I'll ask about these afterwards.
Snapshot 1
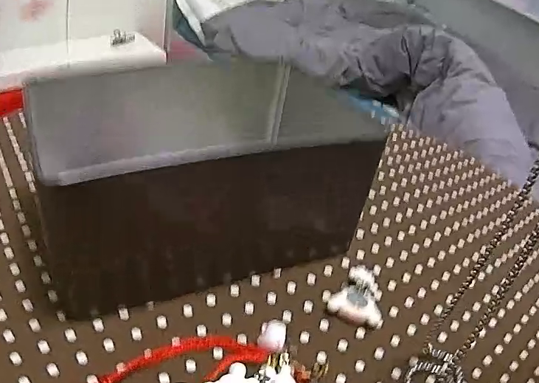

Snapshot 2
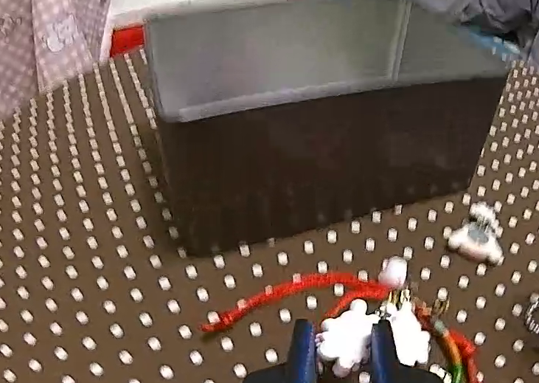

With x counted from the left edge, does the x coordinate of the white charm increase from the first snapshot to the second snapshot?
yes
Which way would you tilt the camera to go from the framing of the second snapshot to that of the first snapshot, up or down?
up
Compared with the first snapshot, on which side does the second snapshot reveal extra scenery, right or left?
left
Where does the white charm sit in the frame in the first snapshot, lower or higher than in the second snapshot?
lower
